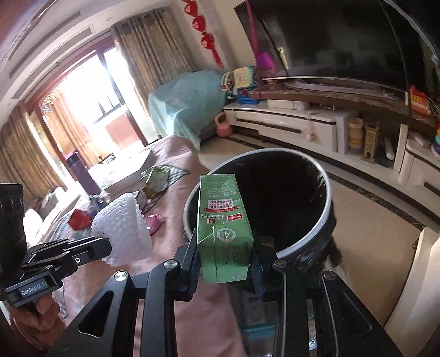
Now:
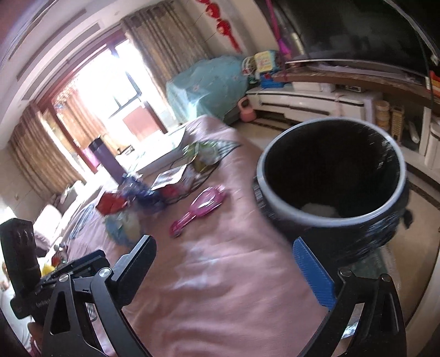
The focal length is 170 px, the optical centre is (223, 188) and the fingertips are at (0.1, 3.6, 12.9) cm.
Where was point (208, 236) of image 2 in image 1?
[146, 256]
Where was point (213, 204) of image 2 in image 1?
[150, 229]
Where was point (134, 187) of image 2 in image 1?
[97, 208]
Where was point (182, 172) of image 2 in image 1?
[135, 197]
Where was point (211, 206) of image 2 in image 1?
[149, 231]
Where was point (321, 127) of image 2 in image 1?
[260, 159]
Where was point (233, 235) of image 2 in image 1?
[160, 257]
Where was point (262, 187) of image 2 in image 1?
[184, 220]
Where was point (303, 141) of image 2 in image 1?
[241, 172]
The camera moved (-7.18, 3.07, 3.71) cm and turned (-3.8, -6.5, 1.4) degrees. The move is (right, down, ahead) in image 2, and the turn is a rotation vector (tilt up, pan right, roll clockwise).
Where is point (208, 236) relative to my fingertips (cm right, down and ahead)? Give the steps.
In image 1: (146, 256)
Lens distortion: too large to triangulate
Depth by eye ≈ 20.8 cm
Right of the camera ≈ -1.9 cm
Down from the camera ≈ 6.1 cm
From the fingertips = (right, down, depth) - fingertips = (-1.9, 6.1, 20.8) - (0.1, 3.6, 12.9) = (-2.0, 2.5, 7.9) cm
If I closed now, would that point be between the fingertips? no
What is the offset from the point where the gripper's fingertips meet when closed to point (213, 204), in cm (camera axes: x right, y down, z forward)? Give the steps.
In image 1: (150, 229)
Lens distortion: too large to triangulate
Depth by eye ≈ 23.2 cm
Right of the camera = (x - centre x) · depth / focal length = (213 - 223) · 23.2 / 170 = -1.4 cm
Down from the camera = (y - centre y) · depth / focal length = (204 - 188) · 23.2 / 170 = 2.2 cm
From the fingertips = (right, down, depth) - fingertips = (-1.4, 2.2, 23.2) - (0.1, 3.6, 12.9) = (-1.5, -1.4, 10.3) cm
If I closed now, would that point be between the fingertips? no
